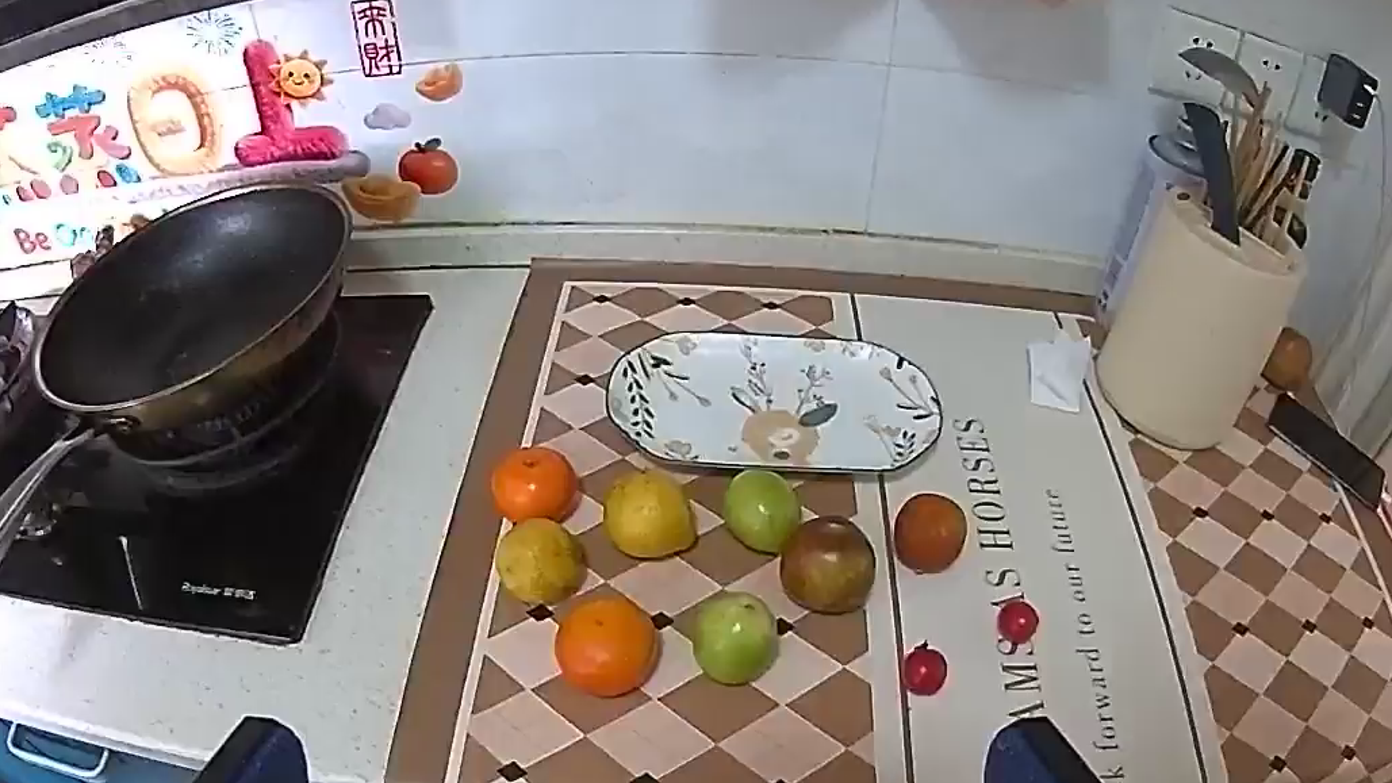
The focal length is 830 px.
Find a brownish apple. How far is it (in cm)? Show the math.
Pixel: (827, 564)
Edge pixels: (779, 565), (877, 565)
Size in pixels = 877 − 779 = 98 px
Actual size ≈ 6.6 cm
Distance = focal length × actual size / size in pixels = 830 × 6.6 / 98 = 55.9 cm
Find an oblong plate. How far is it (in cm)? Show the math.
Pixel: (894, 388)
Edge pixels: (606, 395), (940, 409)
Size in pixels = √((940 − 606)² + (409 − 395)²) = 334 px
Actual size ≈ 27.9 cm
Distance = focal length × actual size / size in pixels = 830 × 27.9 / 334 = 69.3 cm
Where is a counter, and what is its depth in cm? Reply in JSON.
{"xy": [421, 537], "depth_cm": 60.1}
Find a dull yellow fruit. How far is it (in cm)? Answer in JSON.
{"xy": [539, 560], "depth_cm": 54.1}
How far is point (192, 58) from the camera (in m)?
0.66
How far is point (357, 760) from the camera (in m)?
0.48
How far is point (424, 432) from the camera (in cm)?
67.5
